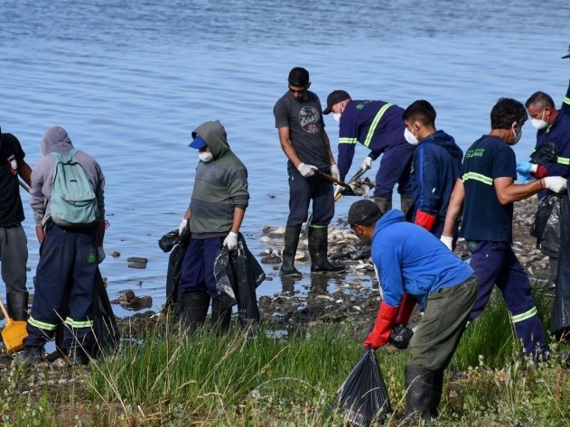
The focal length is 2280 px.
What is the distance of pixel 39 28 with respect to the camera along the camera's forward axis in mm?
69100

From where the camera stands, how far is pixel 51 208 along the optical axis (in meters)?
17.0

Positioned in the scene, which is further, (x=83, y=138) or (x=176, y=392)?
(x=83, y=138)

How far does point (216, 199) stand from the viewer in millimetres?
18510

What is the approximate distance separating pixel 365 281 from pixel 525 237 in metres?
4.28

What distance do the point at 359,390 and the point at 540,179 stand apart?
4610mm

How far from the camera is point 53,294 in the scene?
1735 centimetres

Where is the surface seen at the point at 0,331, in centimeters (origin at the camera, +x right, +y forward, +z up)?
(-250, 1994, -104)

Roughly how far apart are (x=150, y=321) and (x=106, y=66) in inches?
1513

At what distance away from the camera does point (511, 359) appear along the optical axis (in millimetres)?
16428

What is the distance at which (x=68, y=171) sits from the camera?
1712 cm

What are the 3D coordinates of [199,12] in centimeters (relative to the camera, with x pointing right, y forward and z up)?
(-290, 7703, 682)

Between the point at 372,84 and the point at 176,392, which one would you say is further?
the point at 372,84

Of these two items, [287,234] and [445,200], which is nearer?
[445,200]

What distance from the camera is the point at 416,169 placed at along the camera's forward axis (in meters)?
17.9

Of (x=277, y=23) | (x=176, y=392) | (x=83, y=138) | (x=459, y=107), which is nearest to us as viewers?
(x=176, y=392)

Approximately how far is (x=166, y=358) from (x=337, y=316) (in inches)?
254

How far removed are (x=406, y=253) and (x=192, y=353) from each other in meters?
2.32

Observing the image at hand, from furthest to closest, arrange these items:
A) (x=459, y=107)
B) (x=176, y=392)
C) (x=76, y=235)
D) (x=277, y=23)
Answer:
1. (x=277, y=23)
2. (x=459, y=107)
3. (x=76, y=235)
4. (x=176, y=392)

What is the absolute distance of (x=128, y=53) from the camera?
62639 millimetres

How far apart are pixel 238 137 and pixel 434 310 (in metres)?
29.1

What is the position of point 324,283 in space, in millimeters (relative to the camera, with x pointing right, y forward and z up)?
(417, 23882, -729)

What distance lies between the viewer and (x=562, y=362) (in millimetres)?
14922
